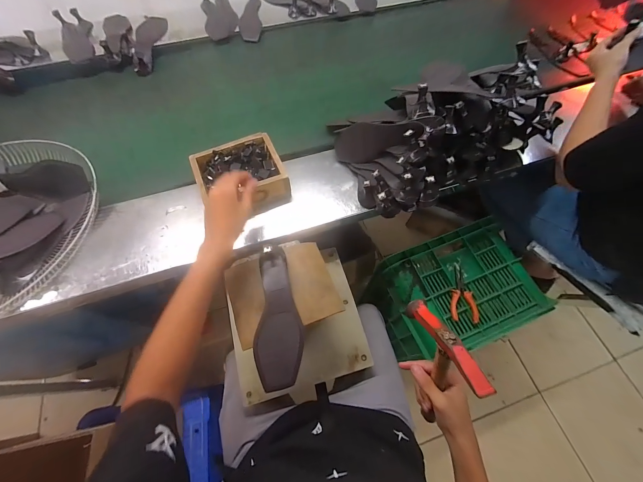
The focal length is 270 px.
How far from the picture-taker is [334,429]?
0.447 metres

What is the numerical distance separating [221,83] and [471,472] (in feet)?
3.430

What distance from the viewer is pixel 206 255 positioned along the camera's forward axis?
0.421 meters

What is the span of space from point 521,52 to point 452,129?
0.547ft

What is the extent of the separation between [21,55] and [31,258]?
71.6 cm

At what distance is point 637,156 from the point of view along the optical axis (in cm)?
62.5

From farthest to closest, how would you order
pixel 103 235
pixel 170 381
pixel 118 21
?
pixel 118 21 > pixel 103 235 > pixel 170 381

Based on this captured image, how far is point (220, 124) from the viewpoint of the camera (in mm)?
778

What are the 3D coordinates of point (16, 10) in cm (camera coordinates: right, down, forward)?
(-144.1, -109.1, 129.3)

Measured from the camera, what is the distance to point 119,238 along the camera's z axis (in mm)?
569

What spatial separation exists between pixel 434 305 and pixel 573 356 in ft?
3.576

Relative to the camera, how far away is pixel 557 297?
907 millimetres

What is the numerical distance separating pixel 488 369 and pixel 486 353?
0.068 m

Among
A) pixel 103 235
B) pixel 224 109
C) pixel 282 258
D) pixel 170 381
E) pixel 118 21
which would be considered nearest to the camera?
pixel 170 381

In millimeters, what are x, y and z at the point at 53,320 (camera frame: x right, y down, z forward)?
(-869, 259, 885)

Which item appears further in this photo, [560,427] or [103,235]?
[560,427]

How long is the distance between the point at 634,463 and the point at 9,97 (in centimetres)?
247.7

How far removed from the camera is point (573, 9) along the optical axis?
96.9cm

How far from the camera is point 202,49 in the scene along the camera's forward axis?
0.871m

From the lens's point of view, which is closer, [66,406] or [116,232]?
[116,232]

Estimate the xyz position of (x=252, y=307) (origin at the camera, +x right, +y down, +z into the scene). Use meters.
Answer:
(-0.120, 0.115, 0.476)

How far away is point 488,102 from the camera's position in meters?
0.535
